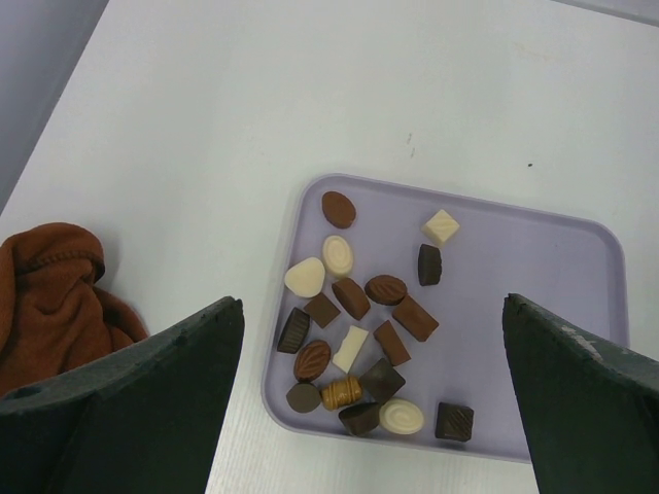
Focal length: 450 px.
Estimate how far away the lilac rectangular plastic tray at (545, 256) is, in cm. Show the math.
True size: about 22.1 cm
Edge pixels: (429, 448), (475, 200)
Size in the image = sqrt((475 - 429)^2 + (448 - 200)^2) = 252 px
Depth = focal length * true size / size in the image = 450 * 22.1 / 252 = 39.5 cm
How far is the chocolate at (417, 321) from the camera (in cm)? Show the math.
True size: about 3.4 cm
Edge pixels: (399, 304), (430, 333)
Size in the image = sqrt((430 - 399)^2 + (333 - 304)^2) = 42 px
Depth = focal length * true size / size in the image = 450 * 3.4 / 42 = 36.4 cm
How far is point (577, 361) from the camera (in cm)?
9.4
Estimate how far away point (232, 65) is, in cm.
44.2
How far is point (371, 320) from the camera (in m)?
0.371
